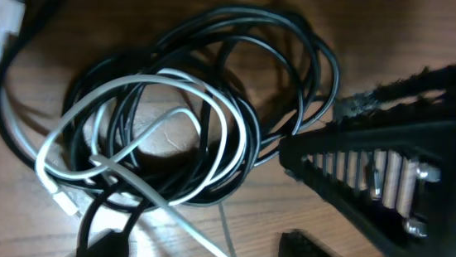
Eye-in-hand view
### Which would a lidar pulse from the camera bounce back from sooner: the black coil located at (271,99) or the white connector located at (2,19)?
the white connector

### Swiping on a touchscreen showing this image from the black coil located at (271,99) straight over to the white connector located at (2,19), would the swipe go left or right?
left

### If a gripper meant to grasp the leftmost of the black coil located at (271,99) or the white connector located at (2,19) in the image slipped onto the other one, which did it end up grasping?
the black coil

### In a re-render with exponential distance fog, which would show stronger contrast, the white connector located at (2,19) or the black coil located at (271,99)?
the white connector

